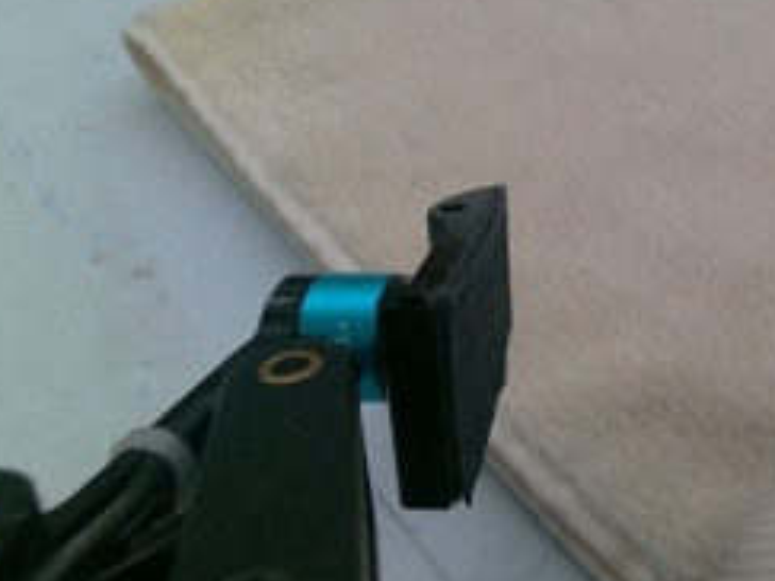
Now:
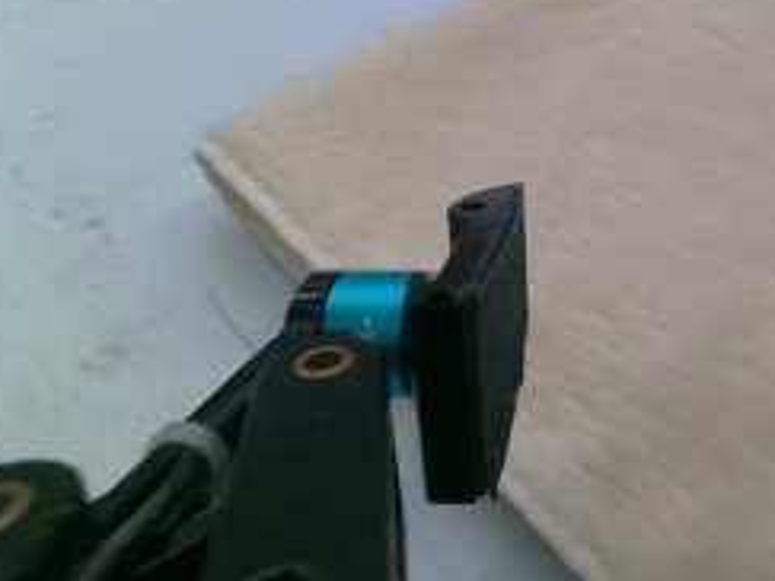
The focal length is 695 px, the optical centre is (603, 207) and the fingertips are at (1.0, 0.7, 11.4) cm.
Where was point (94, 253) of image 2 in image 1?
[141, 311]
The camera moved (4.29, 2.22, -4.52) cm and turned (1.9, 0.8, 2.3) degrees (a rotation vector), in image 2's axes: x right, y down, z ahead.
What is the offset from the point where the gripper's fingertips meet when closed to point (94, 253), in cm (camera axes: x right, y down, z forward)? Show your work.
Match in image 1: (141, 311)
Lens distortion: small
With the camera's turn undone = (141, 311) rotated by (-1.9, -0.8, -2.3) degrees = (129, 355)
Disparity in y = 355 - 253 = 102 px
Pixels from centre = 355 - 207 = 148 px
Depth = (focal length * move down - pixels from centre * move ahead) / disparity = (695 * 2.22 - 148 * (-4.52)) / 102 = (1542.9 - (-668.96)) / 102 = 2211.86 / 102 = 21.7 cm
Right of the camera ≈ -16.1 cm
Down from the camera ≈ 1.5 cm
Offset = (right, down, depth) - fingertips = (-16.1, 1.5, 21.7) - (1.0, 0.7, 11.4) = (-17.1, 0.8, 10.3) cm
Between the fingers? no
